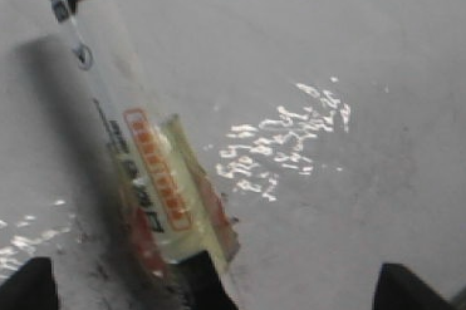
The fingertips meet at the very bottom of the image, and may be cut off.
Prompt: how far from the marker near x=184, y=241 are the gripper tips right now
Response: Close to 1.2 inches.

